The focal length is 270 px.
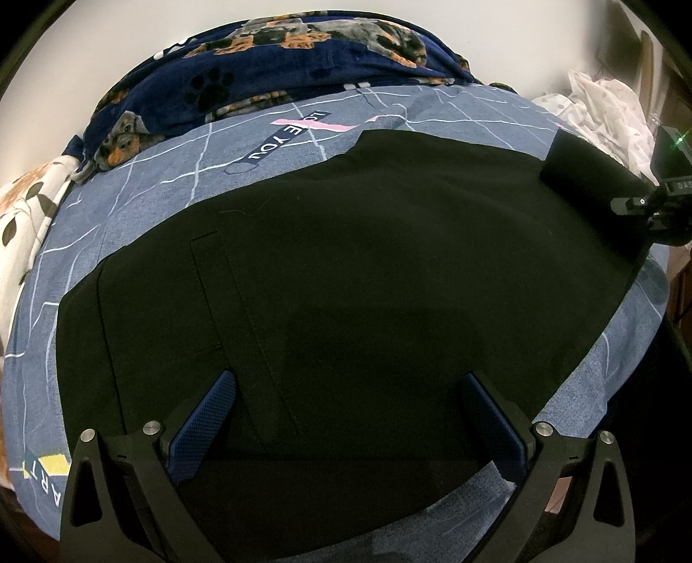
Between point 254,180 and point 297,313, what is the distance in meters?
0.145

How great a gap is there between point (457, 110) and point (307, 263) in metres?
0.367

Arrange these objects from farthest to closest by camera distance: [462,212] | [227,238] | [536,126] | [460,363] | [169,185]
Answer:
[536,126], [169,185], [462,212], [227,238], [460,363]

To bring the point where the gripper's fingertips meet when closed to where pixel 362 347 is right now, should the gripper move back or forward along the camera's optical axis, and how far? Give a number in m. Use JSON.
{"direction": "back", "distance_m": 0.021}

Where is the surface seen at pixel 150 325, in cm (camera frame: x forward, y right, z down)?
(10.3, -9.5, 1.6)

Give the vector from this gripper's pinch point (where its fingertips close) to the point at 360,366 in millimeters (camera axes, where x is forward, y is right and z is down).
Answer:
(-24, 5, -5)

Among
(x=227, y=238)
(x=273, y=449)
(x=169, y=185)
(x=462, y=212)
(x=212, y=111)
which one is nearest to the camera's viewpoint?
(x=273, y=449)

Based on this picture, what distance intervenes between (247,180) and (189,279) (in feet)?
0.396

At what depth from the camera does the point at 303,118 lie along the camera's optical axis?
0.270 m

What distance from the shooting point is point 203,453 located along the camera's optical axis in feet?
0.225

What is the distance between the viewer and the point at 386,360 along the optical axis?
0.108 meters

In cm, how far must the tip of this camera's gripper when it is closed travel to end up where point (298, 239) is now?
6.7

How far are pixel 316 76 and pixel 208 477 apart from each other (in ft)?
1.479

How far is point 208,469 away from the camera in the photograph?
77mm

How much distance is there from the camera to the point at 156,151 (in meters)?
0.261

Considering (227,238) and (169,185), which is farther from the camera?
(169,185)

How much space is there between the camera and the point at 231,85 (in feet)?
0.865

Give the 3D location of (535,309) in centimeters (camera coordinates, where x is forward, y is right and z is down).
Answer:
(12.3, 10.6, 0.9)

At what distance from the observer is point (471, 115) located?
30.4cm

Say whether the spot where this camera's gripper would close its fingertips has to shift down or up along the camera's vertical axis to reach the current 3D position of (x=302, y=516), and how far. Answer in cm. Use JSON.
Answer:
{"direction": "down", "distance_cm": 4.6}

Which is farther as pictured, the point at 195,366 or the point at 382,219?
the point at 382,219

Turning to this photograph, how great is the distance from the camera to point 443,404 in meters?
0.100

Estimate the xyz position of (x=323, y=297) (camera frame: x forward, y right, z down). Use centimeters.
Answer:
(11.9, -1.1, 0.2)

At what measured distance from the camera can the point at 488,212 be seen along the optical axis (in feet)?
0.520

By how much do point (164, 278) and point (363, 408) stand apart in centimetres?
11.5

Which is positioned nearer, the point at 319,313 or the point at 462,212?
the point at 319,313

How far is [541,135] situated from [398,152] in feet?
1.173
